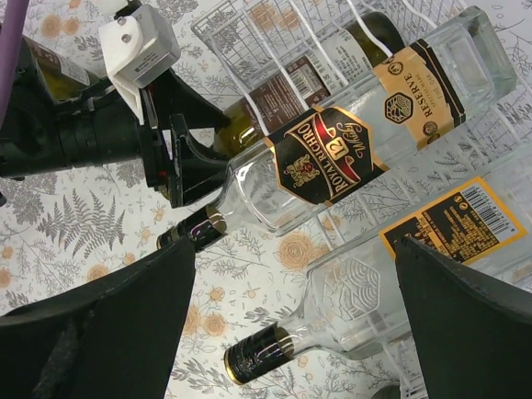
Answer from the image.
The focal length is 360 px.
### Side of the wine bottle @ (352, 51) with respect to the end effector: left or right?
right

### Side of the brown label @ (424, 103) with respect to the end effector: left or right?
right

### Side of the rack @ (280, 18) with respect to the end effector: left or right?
left

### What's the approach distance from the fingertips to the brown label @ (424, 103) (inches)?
roughly 4.4 inches

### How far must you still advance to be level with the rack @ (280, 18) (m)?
roughly 0.409 meters

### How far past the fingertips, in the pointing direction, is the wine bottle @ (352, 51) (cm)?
roughly 23.6 centimeters

